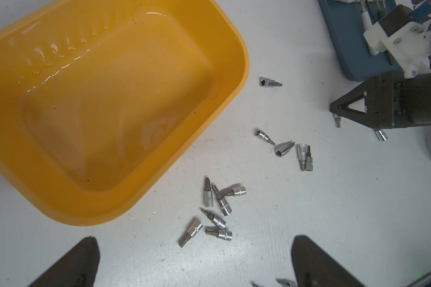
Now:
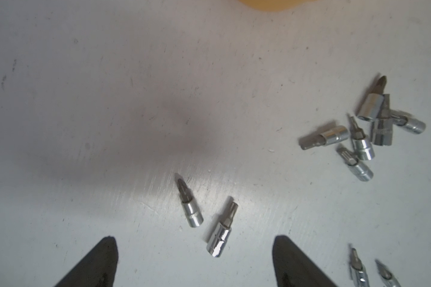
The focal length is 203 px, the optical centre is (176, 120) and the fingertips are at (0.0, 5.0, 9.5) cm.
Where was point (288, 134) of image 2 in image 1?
[168, 243]
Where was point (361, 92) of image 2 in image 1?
[200, 191]
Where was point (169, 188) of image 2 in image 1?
out of view
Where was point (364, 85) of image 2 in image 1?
[200, 187]
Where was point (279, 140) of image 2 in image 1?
[164, 250]
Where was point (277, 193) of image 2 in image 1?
[181, 282]
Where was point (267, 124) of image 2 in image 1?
[152, 245]
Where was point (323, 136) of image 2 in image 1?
[188, 232]
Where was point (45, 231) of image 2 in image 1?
out of view
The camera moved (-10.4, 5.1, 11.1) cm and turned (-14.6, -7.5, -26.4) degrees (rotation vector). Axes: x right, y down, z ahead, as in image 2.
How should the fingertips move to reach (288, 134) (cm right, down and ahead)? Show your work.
Match in image 1: (168, 243)
Lens distortion: small
With the camera's turn undone = (168, 243) rotated by (14.6, 7.5, 26.4) degrees = (156, 173)
Disparity in x = 156 - 288 = -132 px
Pixels from centre = 156 - 176 = -20 px
Depth = (focal length × move right - pixels from centre × move ahead) / disparity = (203 × (-10.4) - (-20) × 11.1) / (-132) = (-2111.2 - (-222)) / (-132) = -1889.2 / (-132) = 14.3 cm
Right of the camera = (x - centre x) × depth / focal length = (288 - 176) × 14.3 / 203 = 7.9 cm
Down from the camera = (y - centre y) × depth / focal length = (134 - 120) × 14.3 / 203 = 1.0 cm
Offset = (right, down, depth) - fingertips = (7.9, 1.0, 14.3) - (0.0, 5.0, 9.5) = (7.9, -4.0, 4.8) cm
Between the fingers? no
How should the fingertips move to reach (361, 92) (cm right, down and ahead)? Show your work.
Match in image 1: (200, 191)
Lens distortion: small
With the camera's turn undone = (200, 191) rotated by (14.6, 7.5, 26.4) degrees = (203, 148)
Disparity in x = 203 - 361 = -158 px
Pixels from centre = 203 - 176 = 27 px
Depth = (focal length × move right - pixels from centre × move ahead) / disparity = (203 × (-10.4) - 27 × 11.1) / (-158) = (-2111.2 - 299.7) / (-158) = -2410.9 / (-158) = 15.3 cm
Right of the camera = (x - centre x) × depth / focal length = (361 - 176) × 15.3 / 203 = 13.9 cm
Down from the camera = (y - centre y) × depth / focal length = (92 - 120) × 15.3 / 203 = -2.1 cm
Offset = (right, down, depth) - fingertips = (13.9, -2.1, 15.3) - (0.0, 5.0, 9.5) = (13.9, -7.1, 5.8) cm
Between the fingers? no
